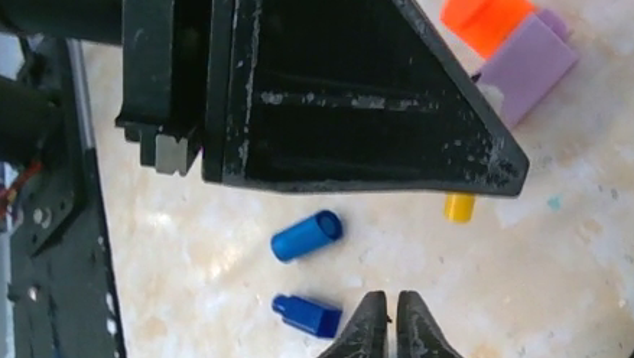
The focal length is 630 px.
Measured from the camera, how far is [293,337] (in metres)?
0.279

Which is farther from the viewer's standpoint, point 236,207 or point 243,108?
point 236,207

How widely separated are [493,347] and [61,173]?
1.199 ft

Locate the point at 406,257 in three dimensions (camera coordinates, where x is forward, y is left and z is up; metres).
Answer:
(0.245, -0.036, -0.031)

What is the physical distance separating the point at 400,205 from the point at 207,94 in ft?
0.412

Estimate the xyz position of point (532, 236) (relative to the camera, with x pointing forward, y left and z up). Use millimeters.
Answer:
(208, -75, -20)

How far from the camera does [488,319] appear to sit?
0.211 m

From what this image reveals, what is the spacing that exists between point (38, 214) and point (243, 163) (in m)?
0.379

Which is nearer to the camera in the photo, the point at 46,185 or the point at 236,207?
the point at 236,207

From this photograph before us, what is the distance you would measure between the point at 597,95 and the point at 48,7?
0.164 m

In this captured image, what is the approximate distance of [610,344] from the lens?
0.179 metres

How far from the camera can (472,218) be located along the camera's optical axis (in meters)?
0.227

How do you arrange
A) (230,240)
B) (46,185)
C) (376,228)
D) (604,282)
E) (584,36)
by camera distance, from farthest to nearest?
1. (46,185)
2. (230,240)
3. (376,228)
4. (584,36)
5. (604,282)

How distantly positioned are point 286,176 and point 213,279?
0.623 ft

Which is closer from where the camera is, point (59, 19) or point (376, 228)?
point (59, 19)

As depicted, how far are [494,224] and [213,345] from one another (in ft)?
0.546

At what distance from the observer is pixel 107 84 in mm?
486

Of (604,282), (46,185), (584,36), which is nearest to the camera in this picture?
(604,282)

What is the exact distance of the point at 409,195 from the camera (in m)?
0.253

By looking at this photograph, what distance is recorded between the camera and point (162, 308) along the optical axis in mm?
360

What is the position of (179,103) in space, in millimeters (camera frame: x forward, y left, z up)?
(144, 29, 16)

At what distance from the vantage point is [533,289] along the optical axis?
202mm

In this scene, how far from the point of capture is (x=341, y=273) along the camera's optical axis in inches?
10.59
